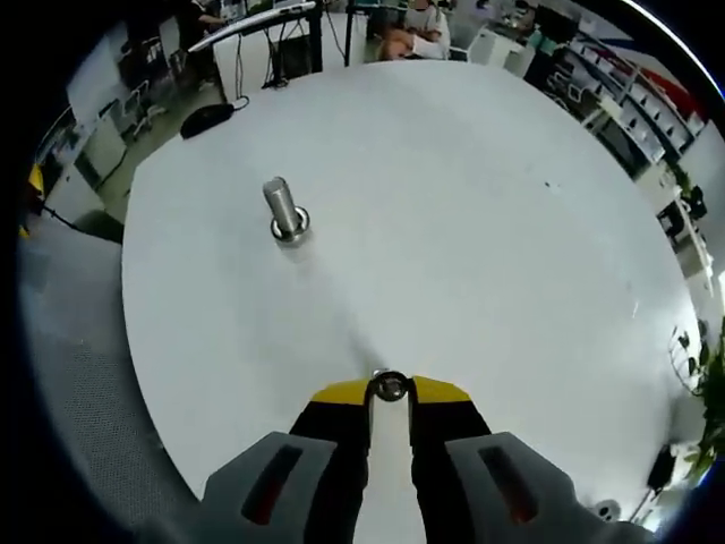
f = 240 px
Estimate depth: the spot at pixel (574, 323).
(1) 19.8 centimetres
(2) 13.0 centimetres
(1)
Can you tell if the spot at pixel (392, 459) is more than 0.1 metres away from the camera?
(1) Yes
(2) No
(1)
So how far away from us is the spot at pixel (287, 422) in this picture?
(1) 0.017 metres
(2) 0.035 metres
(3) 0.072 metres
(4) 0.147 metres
(4)
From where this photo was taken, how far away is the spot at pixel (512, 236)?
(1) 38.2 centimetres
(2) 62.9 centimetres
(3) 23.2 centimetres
(3)
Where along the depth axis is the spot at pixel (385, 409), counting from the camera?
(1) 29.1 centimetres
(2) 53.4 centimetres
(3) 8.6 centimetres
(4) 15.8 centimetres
(4)
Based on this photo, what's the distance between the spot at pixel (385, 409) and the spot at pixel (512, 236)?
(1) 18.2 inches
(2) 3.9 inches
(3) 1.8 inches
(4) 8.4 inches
(4)
